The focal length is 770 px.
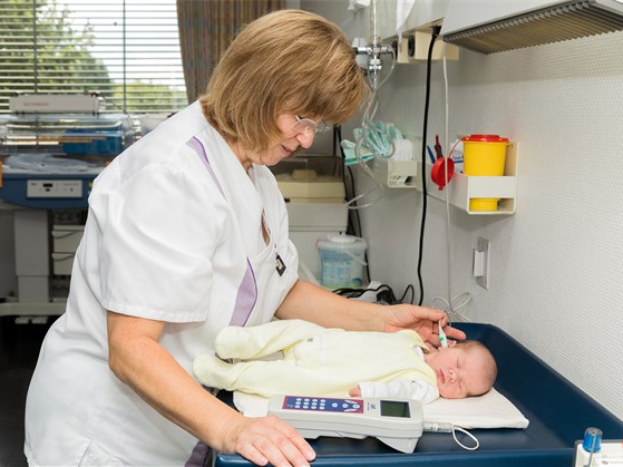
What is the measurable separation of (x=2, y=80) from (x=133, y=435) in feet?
13.5

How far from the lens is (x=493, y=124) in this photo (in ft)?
5.89

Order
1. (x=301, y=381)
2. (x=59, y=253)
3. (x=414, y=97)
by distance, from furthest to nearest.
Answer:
1. (x=59, y=253)
2. (x=414, y=97)
3. (x=301, y=381)

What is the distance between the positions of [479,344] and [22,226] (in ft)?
10.9

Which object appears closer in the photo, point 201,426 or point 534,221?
point 201,426

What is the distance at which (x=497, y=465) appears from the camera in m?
1.07

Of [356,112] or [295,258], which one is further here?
[295,258]

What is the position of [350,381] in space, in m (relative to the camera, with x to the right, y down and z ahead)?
(0.07, 0.26, 1.38)

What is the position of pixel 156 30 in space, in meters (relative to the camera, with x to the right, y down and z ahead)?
(-1.00, -1.30, 4.98)

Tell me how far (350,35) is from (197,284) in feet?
6.80

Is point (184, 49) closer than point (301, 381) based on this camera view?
No

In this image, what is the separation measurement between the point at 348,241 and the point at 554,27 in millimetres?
1696

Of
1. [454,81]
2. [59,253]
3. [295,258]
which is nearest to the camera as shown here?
[295,258]

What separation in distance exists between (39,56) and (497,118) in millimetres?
3906

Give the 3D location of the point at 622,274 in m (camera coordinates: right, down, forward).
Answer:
(0.50, 0.07, 1.25)

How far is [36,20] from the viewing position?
16.0 ft

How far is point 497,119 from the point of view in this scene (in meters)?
1.77

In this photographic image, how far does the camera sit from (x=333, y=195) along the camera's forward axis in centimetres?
326

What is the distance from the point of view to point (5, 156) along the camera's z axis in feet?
13.9

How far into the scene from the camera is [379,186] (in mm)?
2824

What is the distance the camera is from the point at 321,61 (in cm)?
131

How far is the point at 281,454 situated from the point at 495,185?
85 centimetres

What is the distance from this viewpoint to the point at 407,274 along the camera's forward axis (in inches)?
99.1
